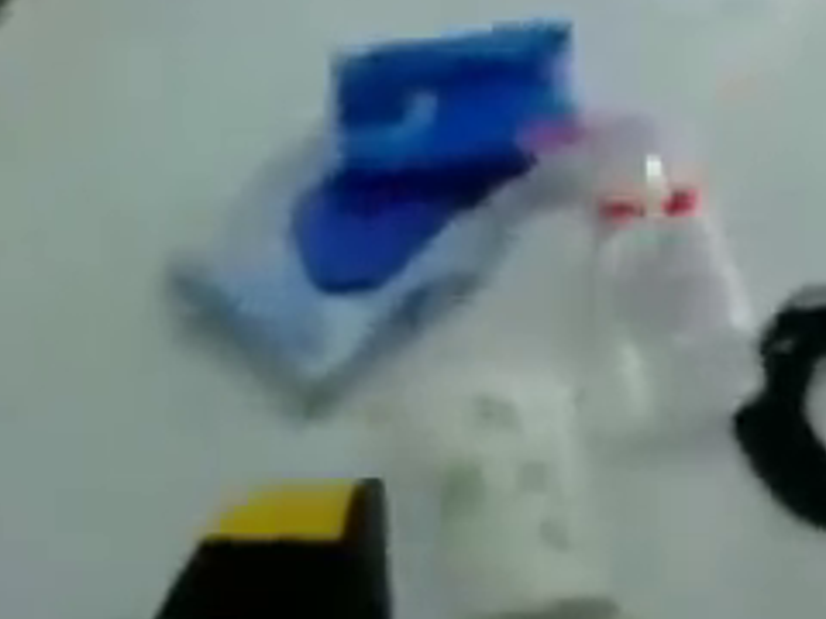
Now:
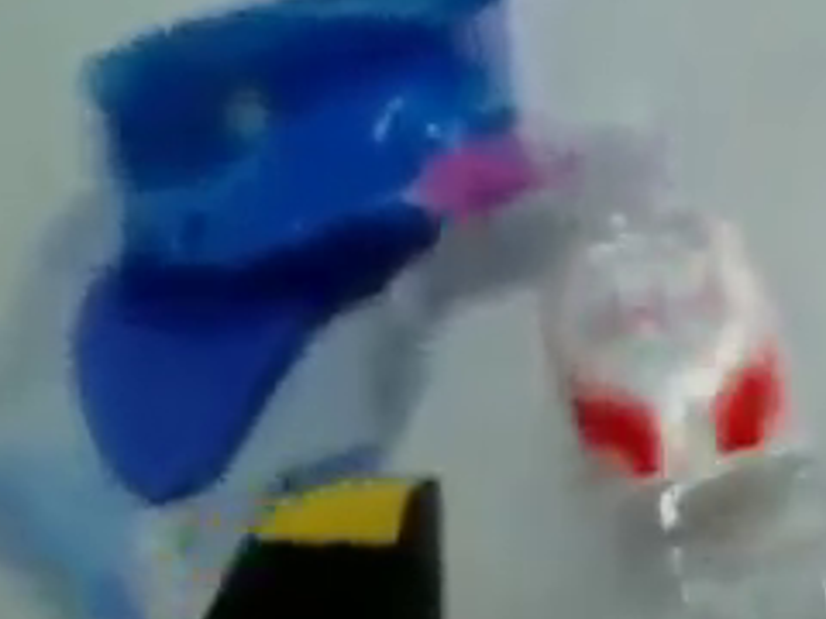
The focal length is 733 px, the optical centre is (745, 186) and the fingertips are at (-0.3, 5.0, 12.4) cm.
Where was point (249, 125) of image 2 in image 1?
[418, 104]
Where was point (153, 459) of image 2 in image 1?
[343, 272]
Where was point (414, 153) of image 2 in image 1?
[517, 121]
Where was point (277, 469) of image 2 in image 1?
[419, 282]
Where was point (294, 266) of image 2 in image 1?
[440, 176]
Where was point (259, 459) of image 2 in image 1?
[410, 277]
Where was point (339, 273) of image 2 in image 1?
[467, 183]
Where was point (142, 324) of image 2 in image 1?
[338, 205]
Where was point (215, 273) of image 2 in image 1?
[394, 175]
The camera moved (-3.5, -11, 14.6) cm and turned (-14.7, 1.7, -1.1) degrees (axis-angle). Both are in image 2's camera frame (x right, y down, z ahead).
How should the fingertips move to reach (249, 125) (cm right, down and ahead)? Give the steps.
In image 1: (418, 104)
Lens distortion: large, but it has little effect on this depth
Without the rotation = (418, 104) rotated by (14.7, -1.7, 1.1) degrees = (372, -107)
Parallax in y = -107 - 125 = -232 px
Pixels from centre = -107 - 186 = -293 px
Depth = (focal length * move down - pixels from centre * move ahead) / parallax = (733 * (-11) - (-293) * 14.6) / (-232) = (-8063 - (-4277.8)) / (-232) = -3785.2 / (-232) = 16.3 cm
Right of the camera ≈ -13.3 cm
Down from the camera ≈ -1.6 cm
From the fingertips = (right, down, depth) - fingertips = (-13.3, -1.6, 16.3) - (-0.3, 5.0, 12.4) = (-13.0, -6.6, 3.9) cm
Is that point where the fingertips would close? no
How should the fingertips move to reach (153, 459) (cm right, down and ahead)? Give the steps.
In image 1: (343, 272)
Lens distortion: too large to triangulate
Depth by eye ≈ 13.1 cm
Right of the camera ≈ -15.1 cm
Down from the camera ≈ 7.0 cm
From the fingertips = (right, down, depth) - fingertips = (-15.1, 7.0, 13.1) - (-0.3, 5.0, 12.4) = (-14.8, 2.0, 0.7) cm
Is that point where the fingertips would close? no
